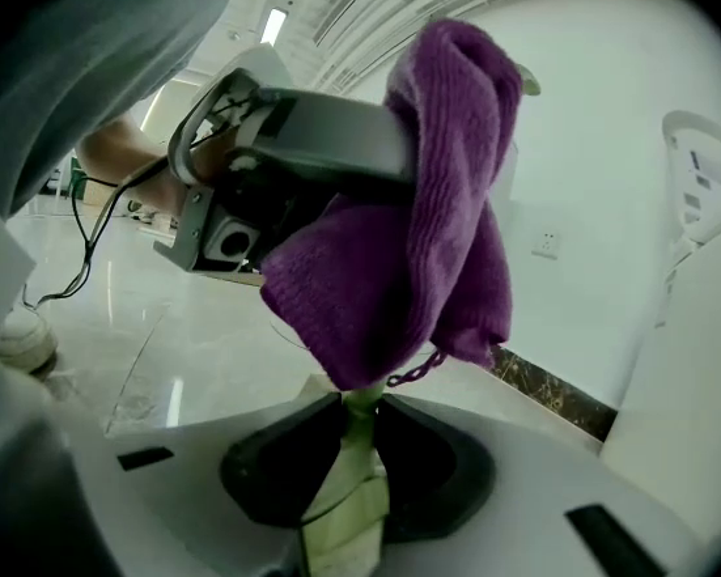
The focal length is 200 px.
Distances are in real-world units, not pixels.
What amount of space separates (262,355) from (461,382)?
453 mm

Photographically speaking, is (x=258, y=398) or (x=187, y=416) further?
(x=258, y=398)

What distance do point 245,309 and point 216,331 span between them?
0.130 m

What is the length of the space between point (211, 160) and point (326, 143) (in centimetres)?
8.8

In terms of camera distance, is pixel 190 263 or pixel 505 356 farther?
pixel 505 356

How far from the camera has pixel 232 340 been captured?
29.1 cm

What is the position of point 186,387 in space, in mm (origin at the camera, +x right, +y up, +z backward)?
(-203, -114, -168)

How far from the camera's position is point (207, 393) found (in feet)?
0.580

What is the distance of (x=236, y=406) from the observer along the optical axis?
0.179m

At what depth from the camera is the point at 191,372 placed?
7.55 inches

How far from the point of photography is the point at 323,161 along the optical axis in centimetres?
7.3

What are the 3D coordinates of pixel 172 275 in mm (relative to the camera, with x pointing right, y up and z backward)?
(-534, 44, -431)

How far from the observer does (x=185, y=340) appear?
23.7 cm

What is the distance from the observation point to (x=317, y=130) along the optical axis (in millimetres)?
69

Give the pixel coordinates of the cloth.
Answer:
(412, 219)

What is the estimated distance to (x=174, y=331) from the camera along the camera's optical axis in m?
0.243

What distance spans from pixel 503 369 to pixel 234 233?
72.2 centimetres

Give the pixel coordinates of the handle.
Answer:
(343, 531)

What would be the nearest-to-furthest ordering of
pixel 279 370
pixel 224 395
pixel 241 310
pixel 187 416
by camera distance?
pixel 187 416, pixel 224 395, pixel 279 370, pixel 241 310
